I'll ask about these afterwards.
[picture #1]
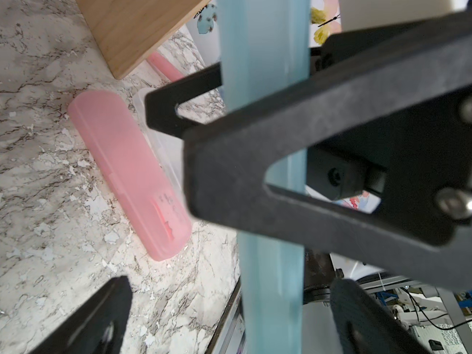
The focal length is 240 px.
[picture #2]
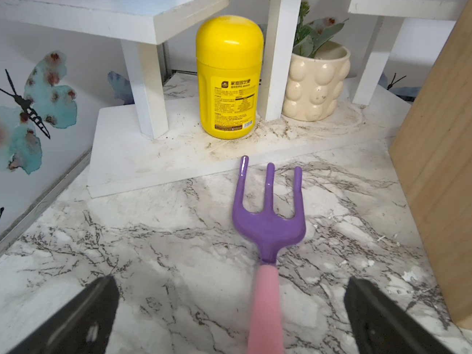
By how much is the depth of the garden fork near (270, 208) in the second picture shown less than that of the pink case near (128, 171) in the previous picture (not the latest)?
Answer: 54mm
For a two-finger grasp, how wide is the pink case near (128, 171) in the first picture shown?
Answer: 75mm
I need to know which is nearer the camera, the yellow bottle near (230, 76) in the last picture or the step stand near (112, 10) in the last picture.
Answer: the step stand
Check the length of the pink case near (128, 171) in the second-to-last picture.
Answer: 220mm
